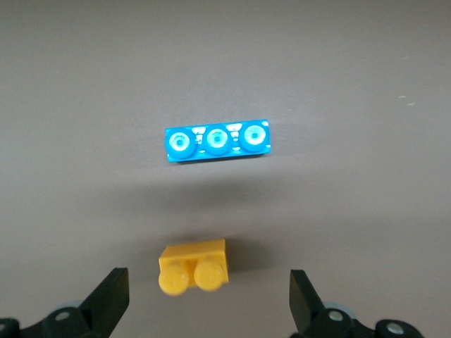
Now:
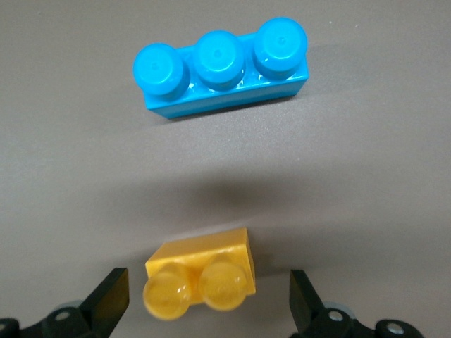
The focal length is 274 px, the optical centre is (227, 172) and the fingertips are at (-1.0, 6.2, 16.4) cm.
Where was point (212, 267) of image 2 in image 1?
[202, 264]
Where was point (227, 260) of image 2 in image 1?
[212, 259]
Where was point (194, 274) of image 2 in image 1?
[191, 267]
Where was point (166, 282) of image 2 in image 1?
[173, 271]
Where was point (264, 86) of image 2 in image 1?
[243, 155]
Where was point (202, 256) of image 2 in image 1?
[197, 256]
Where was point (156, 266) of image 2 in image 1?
[166, 261]
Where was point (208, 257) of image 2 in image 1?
[201, 257]
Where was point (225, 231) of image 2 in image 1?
[211, 240]
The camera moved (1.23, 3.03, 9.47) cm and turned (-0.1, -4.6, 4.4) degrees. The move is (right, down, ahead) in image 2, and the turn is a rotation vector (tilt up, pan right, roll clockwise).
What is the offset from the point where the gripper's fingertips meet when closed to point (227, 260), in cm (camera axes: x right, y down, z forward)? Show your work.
Match in image 1: (212, 259)
Lens distortion: small
Corrected for the turn = (212, 259) rotated by (0.1, 4.6, -4.4) degrees = (241, 259)
Parallax in x = 241 - 227 = 14 px
Pixels from centre = 241 - 227 = 14 px
Depth = (focal length * move right - pixels from centre * move ahead) / parallax = (274 * 1.23 - 14 * 9.47) / 14 = (337.02 - 132.58) / 14 = 204.44 / 14 = 14.6 cm
Right of the camera = (x - centre x) * depth / focal length = (227 - 227) * 14.6 / 274 = 0.0 cm
Down from the camera = (y - centre y) * depth / focal length = (260 - 172) * 14.6 / 274 = 4.7 cm
Offset = (right, down, depth) - fingertips = (0.0, 4.7, 14.6) - (-1.0, 6.2, 16.4) = (1.0, -1.5, -1.8) cm
If I closed now, would that point be between the fingertips? maybe
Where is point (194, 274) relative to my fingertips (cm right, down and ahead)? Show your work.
Match in image 1: (191, 267)
Lens distortion: small
Corrected for the turn = (191, 267) rotated by (0.1, 4.6, -4.4) degrees = (220, 268)
Parallax in x = 220 - 194 = 26 px
Pixels from centre = 220 - 227 = -7 px
Depth = (focal length * move right - pixels from centre * move ahead) / parallax = (274 * 1.23 - (-7) * 9.47) / 26 = (337.02 - (-66.29)) / 26 = 403.31 / 26 = 15.5 cm
Right of the camera = (x - centre x) * depth / focal length = (194 - 227) * 15.5 / 274 = -1.9 cm
Down from the camera = (y - centre y) * depth / focal length = (274 - 172) * 15.5 / 274 = 5.8 cm
Offset = (right, down, depth) - fingertips = (-1.9, 5.8, 15.5) - (-1.0, 6.2, 16.4) = (-0.9, -0.4, -0.9) cm
If I closed now, would that point be between the fingertips? yes
